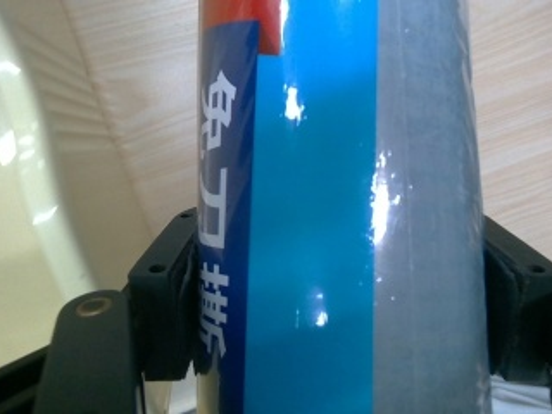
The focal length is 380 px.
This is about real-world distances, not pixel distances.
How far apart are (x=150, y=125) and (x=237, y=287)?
225 mm

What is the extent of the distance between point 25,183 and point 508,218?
0.353 metres

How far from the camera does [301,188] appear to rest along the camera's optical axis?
6.3 centimetres

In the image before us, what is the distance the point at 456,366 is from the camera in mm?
65

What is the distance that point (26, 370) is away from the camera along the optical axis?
0.211 feet

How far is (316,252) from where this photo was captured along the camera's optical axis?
0.063 m

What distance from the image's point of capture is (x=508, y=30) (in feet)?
0.953

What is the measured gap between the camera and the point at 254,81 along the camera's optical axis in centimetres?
6.4

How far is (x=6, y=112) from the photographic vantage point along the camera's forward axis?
4.92 inches

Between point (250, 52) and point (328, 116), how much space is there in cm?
1.7

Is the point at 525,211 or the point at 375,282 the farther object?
the point at 525,211

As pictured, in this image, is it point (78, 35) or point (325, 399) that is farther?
point (78, 35)

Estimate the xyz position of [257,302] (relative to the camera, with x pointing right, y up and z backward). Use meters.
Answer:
(-0.003, -0.016, -0.064)

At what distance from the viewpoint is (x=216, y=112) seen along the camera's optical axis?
69 mm

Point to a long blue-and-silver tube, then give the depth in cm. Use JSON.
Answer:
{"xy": [313, 130], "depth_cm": 6.3}

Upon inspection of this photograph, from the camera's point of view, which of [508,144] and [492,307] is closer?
[492,307]

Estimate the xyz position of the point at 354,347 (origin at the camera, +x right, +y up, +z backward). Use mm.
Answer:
(13, -24, -62)

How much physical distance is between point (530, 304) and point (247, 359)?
0.053 meters
